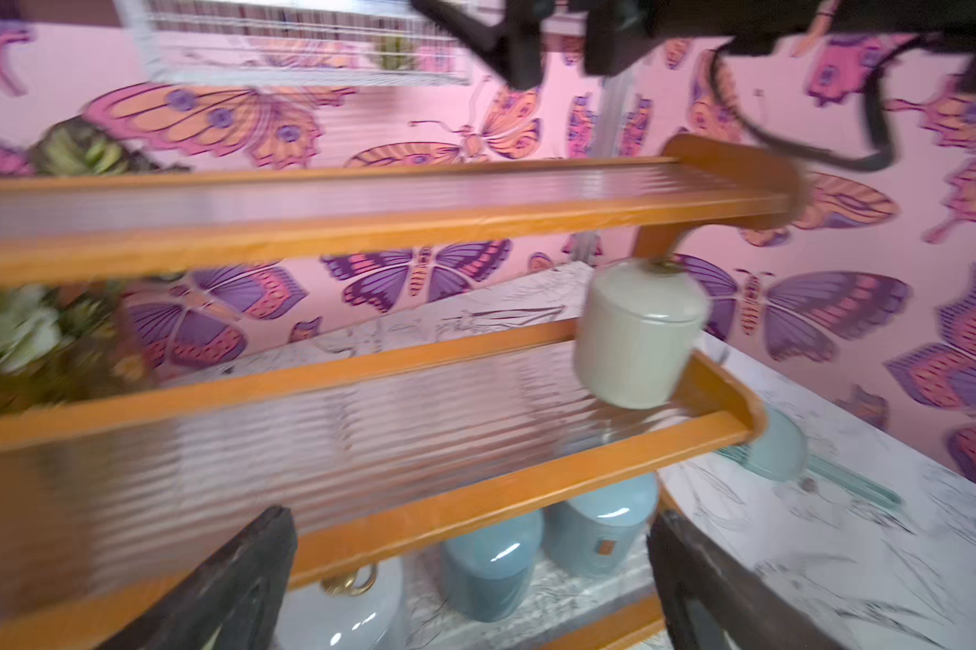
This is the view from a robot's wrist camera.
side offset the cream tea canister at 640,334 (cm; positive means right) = +10.3
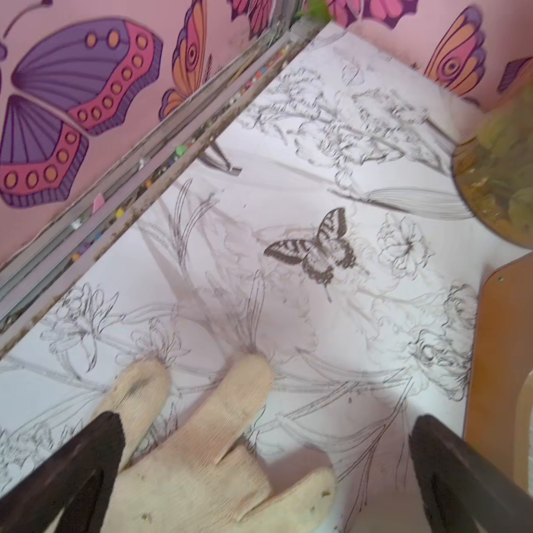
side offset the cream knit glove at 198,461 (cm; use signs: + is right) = -4.1
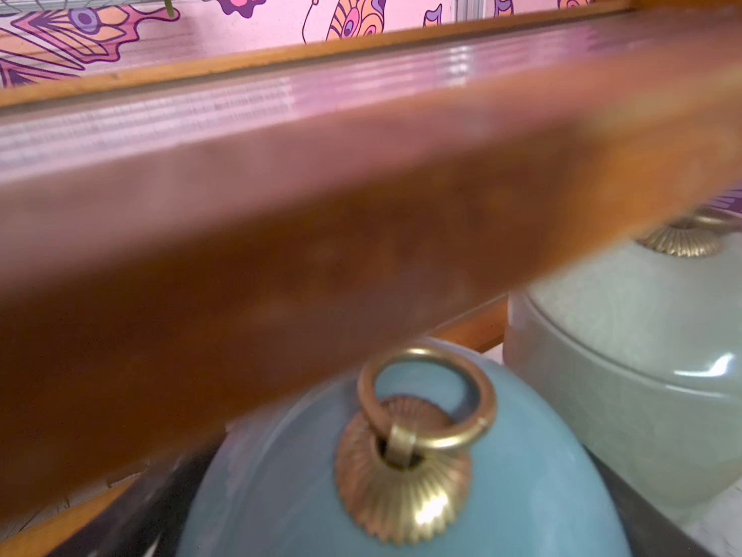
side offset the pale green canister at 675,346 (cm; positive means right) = +6.8
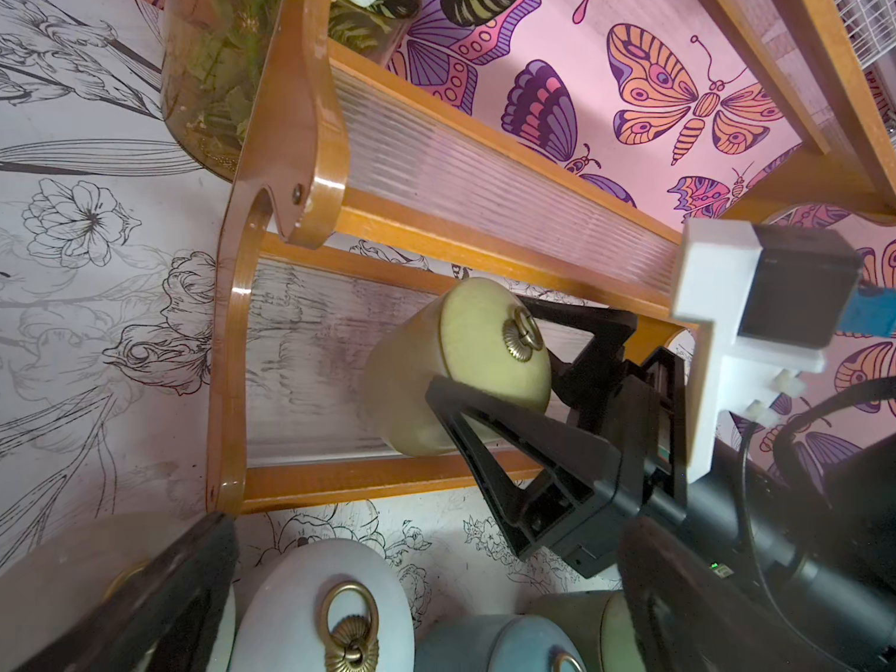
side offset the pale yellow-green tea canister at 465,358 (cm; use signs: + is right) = +1.6
